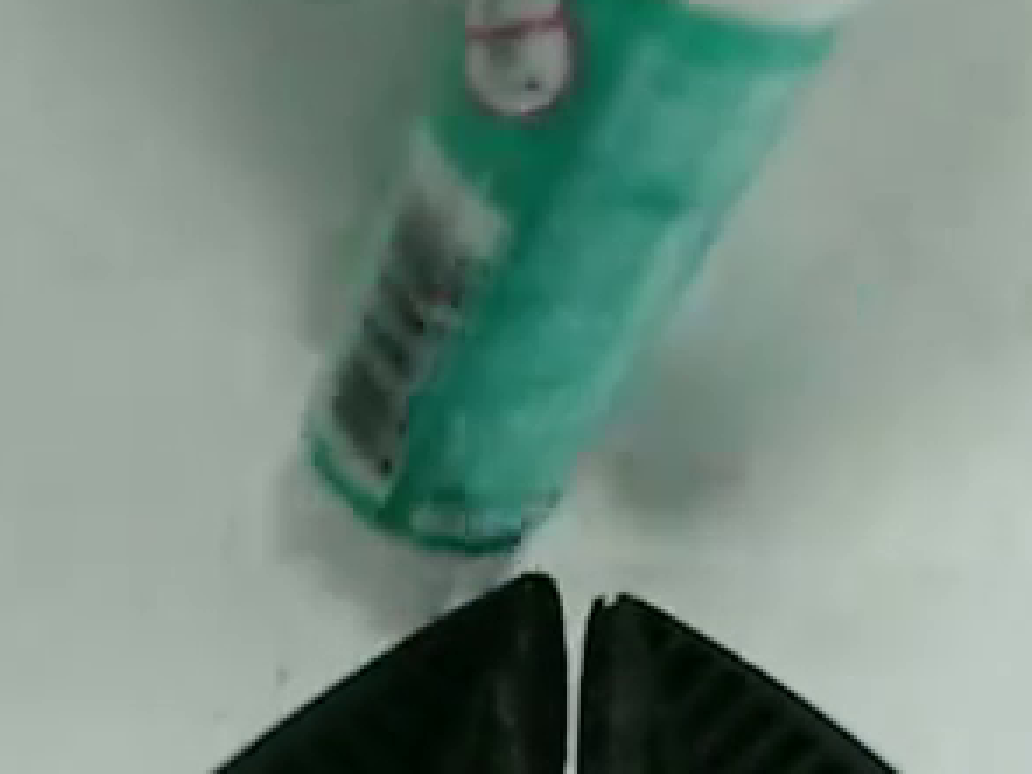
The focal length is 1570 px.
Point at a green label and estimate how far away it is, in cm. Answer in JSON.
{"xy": [599, 127], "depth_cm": 9.9}
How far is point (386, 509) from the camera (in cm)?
12.7
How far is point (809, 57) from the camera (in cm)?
9.9
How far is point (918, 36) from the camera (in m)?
0.108
